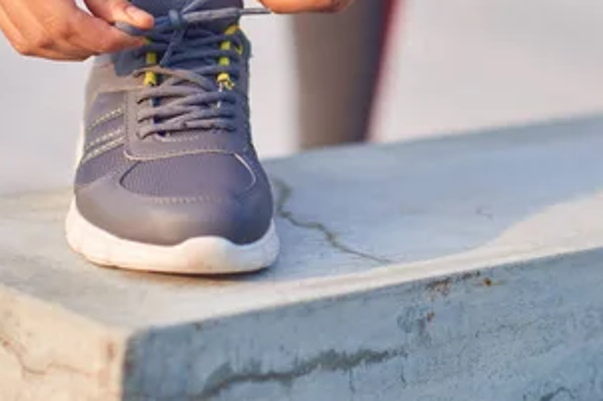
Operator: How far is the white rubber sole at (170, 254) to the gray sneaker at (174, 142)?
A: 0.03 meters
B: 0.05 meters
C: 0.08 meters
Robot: C
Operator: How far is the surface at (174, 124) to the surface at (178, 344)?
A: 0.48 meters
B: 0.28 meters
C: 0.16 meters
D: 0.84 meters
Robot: C
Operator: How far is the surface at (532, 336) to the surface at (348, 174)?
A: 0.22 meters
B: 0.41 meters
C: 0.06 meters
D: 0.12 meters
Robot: A
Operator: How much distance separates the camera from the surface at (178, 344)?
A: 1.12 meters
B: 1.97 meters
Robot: A
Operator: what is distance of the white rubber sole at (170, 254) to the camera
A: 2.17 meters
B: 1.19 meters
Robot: B
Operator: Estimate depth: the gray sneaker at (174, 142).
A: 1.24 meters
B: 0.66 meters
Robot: A
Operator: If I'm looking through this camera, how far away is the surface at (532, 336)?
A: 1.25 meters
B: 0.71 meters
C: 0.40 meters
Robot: A
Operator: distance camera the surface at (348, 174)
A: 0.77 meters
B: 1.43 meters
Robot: B
